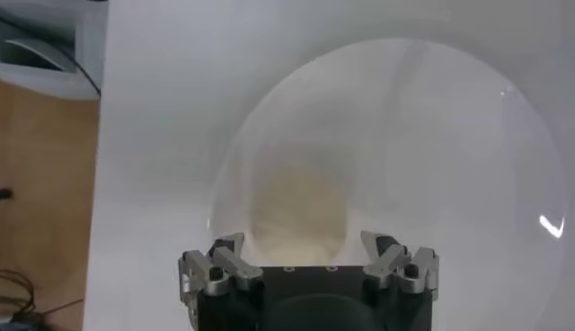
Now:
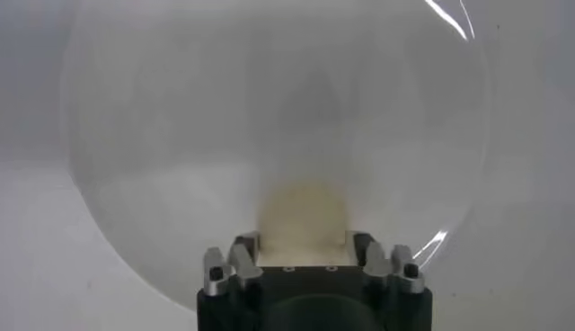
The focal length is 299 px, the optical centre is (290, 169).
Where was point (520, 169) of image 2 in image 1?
out of view
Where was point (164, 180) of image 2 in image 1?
[274, 261]
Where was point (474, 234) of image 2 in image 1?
out of view
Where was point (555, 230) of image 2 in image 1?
out of view
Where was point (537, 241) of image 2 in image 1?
out of view
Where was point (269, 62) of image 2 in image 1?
[381, 175]
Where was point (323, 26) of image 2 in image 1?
[432, 153]
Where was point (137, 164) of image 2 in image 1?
[254, 244]
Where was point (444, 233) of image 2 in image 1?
out of view
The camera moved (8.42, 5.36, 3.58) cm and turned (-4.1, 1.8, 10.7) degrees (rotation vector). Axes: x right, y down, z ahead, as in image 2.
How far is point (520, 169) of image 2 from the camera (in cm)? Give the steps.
In image 1: out of view, so can't triangulate
Depth ≈ 27.9 cm
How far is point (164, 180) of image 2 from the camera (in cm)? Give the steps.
In image 1: (274, 261)
Lens distortion: small
Corrected for the turn = (274, 261) rotated by (4.1, -1.8, -10.7) degrees = (280, 240)
Shift in x = 280 - 164 = 116 px
Pixels from centre = 280 - 290 = -10 px
Depth = (focal length × move right - pixels from centre × move ahead) / shift = (299 × 8.42 - (-10) × 3.58) / 116 = (2517.58 - (-35.8)) / 116 = 2553.38 / 116 = 22.0 cm
